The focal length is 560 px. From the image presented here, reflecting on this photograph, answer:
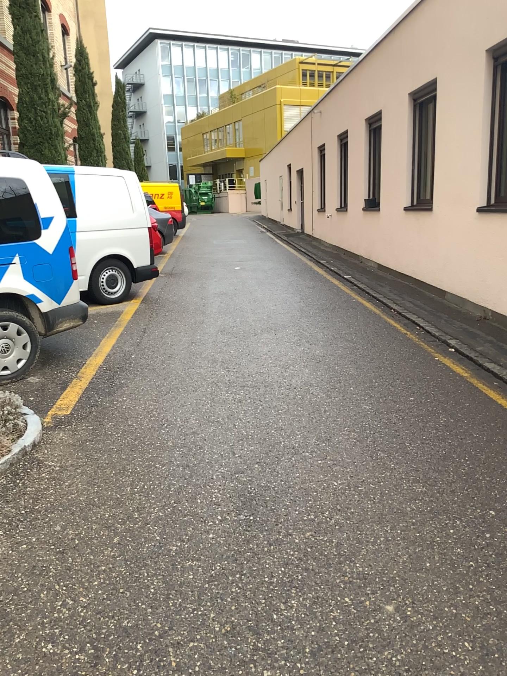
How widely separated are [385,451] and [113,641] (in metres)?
1.94

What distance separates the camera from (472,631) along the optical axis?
2.01 metres

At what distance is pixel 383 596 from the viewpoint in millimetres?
2170

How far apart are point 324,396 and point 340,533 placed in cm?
177

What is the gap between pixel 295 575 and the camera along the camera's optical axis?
2.29m

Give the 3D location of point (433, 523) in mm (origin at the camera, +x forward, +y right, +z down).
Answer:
(2646, 853, 907)

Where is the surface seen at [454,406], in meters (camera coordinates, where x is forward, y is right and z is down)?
(4.06, 1.46, 0.55)

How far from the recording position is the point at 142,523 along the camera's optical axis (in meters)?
2.67

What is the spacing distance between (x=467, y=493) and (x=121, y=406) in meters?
2.40

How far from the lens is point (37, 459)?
329cm

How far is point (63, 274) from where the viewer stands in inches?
196

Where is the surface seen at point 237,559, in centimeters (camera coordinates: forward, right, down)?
(240, -6, 98)

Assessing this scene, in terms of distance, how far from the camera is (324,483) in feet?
9.89

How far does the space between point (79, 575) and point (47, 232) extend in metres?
3.38

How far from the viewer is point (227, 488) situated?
297 centimetres

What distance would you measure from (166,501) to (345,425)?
55.8 inches

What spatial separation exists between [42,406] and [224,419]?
4.46 feet

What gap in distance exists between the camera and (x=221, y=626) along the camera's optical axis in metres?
2.04
